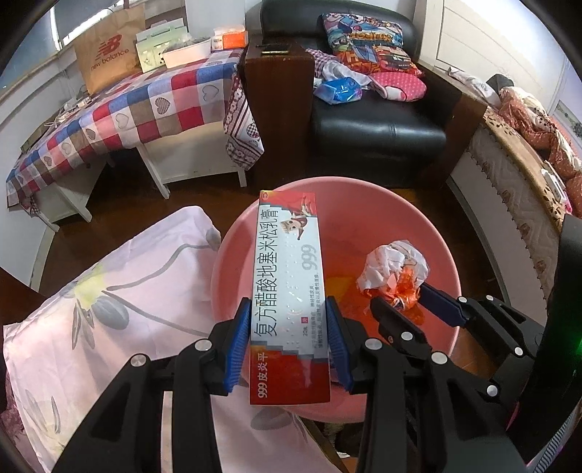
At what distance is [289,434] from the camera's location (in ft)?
0.447

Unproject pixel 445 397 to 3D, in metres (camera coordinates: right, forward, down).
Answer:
(0.048, 0.045, 0.047)

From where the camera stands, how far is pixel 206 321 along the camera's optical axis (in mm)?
182

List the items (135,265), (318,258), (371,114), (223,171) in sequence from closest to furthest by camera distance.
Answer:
(318,258), (135,265), (371,114), (223,171)

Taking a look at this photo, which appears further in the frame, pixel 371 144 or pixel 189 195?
pixel 189 195

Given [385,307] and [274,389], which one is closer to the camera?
[274,389]

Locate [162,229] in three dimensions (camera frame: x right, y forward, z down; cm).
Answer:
(-13.8, 21.6, -2.0)

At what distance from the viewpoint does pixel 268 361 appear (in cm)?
9.9

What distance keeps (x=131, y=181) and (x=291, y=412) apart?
1276 mm

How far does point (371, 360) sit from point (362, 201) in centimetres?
19.8

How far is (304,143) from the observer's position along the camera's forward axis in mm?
663

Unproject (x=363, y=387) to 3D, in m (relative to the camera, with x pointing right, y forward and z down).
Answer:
(0.026, 0.065, 0.049)

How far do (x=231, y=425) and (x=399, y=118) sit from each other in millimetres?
872

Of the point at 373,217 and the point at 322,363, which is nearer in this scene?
the point at 322,363

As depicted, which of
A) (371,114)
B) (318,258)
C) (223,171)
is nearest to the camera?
(318,258)

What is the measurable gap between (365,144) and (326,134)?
14.0cm

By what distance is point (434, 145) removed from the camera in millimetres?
645

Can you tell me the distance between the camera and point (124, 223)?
82.4 cm

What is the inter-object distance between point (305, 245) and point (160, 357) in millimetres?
169

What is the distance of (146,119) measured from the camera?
500 millimetres

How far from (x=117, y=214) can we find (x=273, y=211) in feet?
3.580

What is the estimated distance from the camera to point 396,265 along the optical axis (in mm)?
152

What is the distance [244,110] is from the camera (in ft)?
1.719
